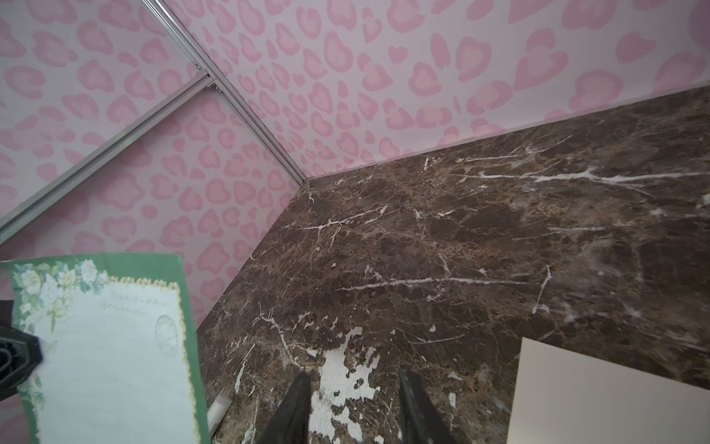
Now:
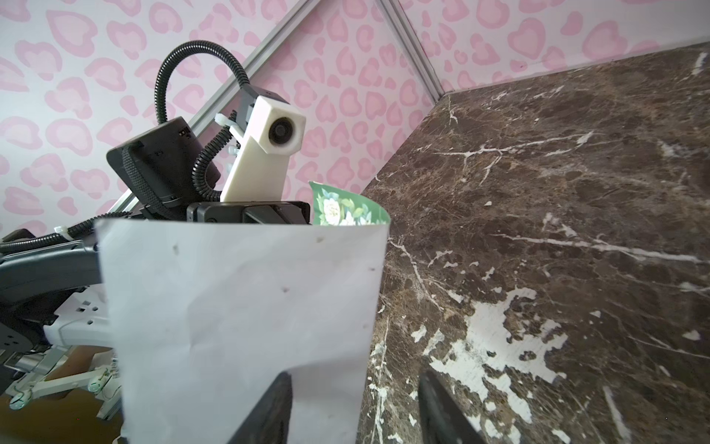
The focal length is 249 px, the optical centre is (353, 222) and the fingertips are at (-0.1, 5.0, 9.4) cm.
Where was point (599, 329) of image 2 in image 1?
[395, 343]
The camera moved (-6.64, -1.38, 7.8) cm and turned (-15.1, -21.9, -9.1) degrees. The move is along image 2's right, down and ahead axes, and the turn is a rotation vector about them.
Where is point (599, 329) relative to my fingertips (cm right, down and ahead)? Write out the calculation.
Same point in image 1: (395, 343)
Lens distortion: small
Corrected for the turn = (395, 343) rotated by (15.1, 21.9, 9.1) degrees = (479, 292)
Disparity in x = 479 - 599 = -120 px
Pixels from centre = 479 - 353 = 126 px
Depth = (focal length · move right - pixels from centre · move ahead) / disparity = (249 · (-6.64) - 126 · 7.8) / (-120) = (-1653.36 - 982.8) / (-120) = -2636.16 / (-120) = 22.0 cm
Right of the camera ≈ 21.8 cm
Down from the camera ≈ 8.8 cm
From the fingertips = (right, down, depth) - fingertips = (21.8, 8.8, 22.0) - (-0.1, 5.0, 9.4) = (21.9, 3.8, 12.6) cm
If I closed now, would that point be between the fingertips? no
